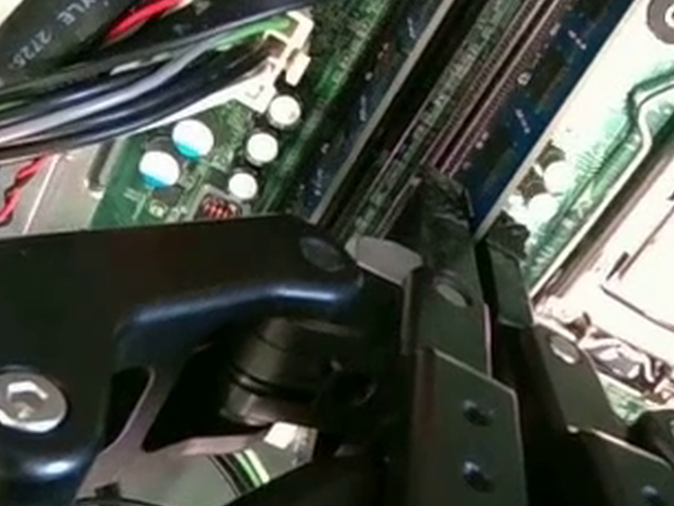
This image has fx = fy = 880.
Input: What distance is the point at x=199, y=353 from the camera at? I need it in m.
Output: about 0.107 m
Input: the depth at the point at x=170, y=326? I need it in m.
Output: about 0.092 m
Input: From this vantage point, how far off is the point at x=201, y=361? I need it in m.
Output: about 0.107 m
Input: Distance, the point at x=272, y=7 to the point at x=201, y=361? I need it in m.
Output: about 0.048 m
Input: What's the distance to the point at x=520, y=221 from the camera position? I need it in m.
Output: about 0.185 m
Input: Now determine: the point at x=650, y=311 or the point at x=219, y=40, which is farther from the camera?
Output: the point at x=650, y=311
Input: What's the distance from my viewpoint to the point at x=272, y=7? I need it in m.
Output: about 0.119 m
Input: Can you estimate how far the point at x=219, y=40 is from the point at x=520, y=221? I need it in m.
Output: about 0.081 m
